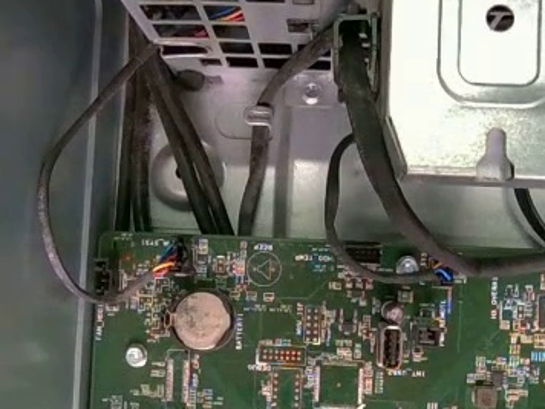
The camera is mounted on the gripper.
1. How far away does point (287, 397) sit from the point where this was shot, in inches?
The camera is 8.2 inches from point (287, 397).
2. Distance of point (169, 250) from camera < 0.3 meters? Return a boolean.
True
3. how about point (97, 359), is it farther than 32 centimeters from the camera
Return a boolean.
False
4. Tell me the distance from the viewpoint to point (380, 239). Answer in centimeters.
It's 22.4 centimeters away.
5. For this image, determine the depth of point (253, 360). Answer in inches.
The depth is 8.3 inches.
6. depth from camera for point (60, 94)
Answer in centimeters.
Maybe 19.7 centimeters.
